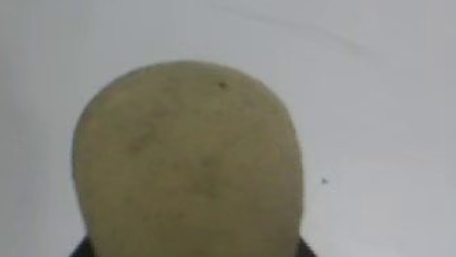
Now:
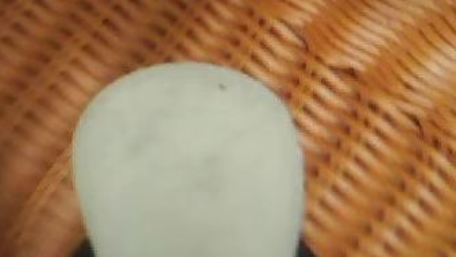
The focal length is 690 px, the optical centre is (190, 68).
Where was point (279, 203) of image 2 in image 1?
moved
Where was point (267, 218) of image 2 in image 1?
moved
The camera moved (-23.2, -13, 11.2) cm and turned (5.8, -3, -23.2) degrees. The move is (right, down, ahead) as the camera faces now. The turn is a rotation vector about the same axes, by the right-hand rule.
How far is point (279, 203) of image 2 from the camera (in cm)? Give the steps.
In image 1: it moved, so can't triangulate
Depth by eye: about 8.3 cm
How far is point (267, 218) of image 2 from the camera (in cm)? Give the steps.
In image 1: it moved, so can't triangulate
Depth by eye: about 8.2 cm
